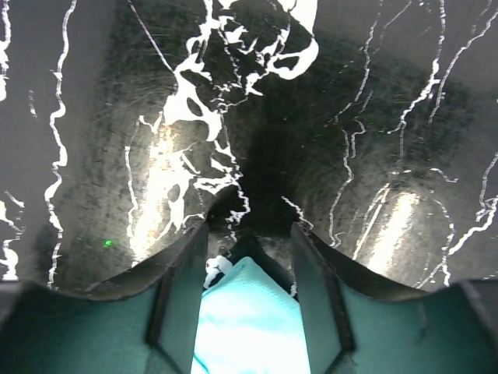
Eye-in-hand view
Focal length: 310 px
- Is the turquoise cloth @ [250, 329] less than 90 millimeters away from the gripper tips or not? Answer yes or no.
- yes
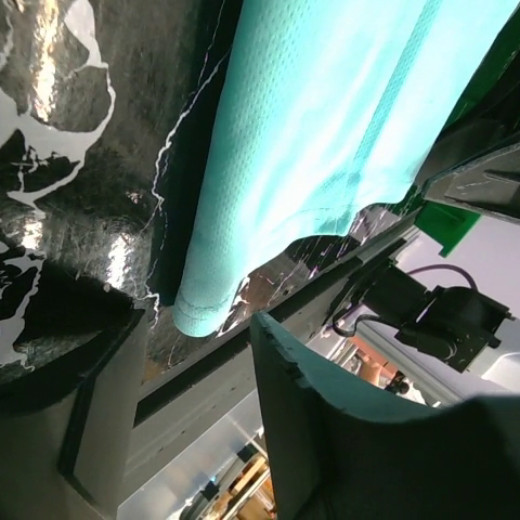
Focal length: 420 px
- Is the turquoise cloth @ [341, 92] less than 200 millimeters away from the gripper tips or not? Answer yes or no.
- yes
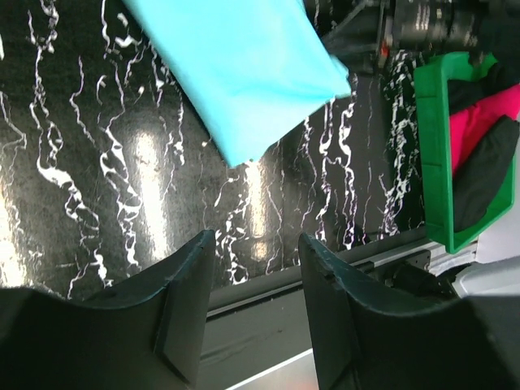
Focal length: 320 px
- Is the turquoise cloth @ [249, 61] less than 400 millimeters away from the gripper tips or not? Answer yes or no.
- yes
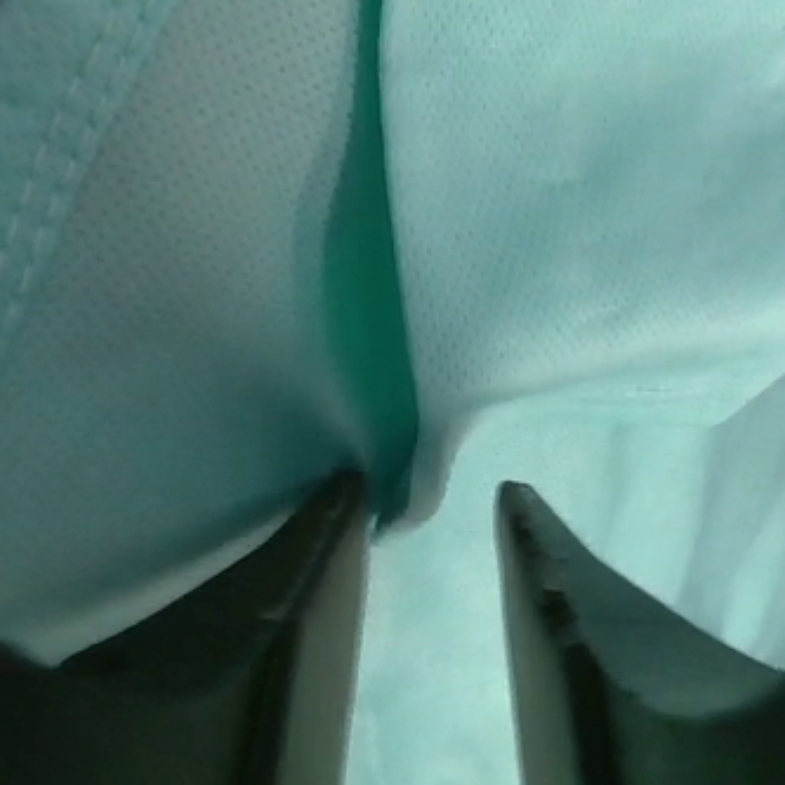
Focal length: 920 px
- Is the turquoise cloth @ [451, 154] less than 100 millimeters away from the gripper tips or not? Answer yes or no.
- yes
